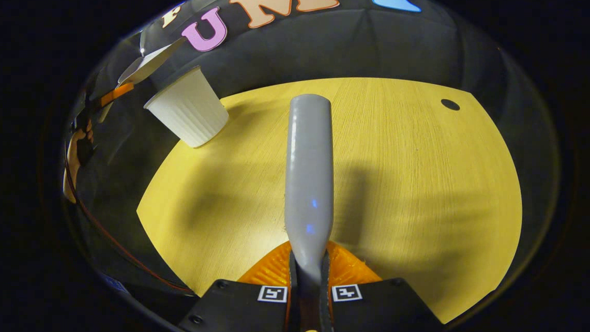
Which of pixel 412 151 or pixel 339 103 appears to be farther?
pixel 339 103

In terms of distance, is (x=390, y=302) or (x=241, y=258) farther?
(x=241, y=258)

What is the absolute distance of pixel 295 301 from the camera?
0.194 feet

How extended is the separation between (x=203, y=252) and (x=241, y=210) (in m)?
0.10

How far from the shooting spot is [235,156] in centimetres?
27.7

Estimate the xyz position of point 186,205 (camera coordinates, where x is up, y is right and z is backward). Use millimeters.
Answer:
(-74, -202, -259)

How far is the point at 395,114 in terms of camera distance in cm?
22.0

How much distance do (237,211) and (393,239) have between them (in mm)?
191

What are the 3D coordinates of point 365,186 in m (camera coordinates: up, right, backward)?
(-0.024, 0.077, -0.173)

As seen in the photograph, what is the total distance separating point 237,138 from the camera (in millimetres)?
310

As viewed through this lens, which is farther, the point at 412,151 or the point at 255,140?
the point at 255,140

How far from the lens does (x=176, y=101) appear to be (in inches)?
10.14

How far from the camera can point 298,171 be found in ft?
0.35

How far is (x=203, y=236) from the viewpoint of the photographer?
8.14 inches

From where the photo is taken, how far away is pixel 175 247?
0.699ft

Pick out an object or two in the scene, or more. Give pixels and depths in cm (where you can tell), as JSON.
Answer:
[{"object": "white ribbed garbage bin", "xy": [188, 114]}, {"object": "grey broom", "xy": [308, 165], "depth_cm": 10.6}]

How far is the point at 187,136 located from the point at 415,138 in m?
0.43

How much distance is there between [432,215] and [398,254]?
0.194ft
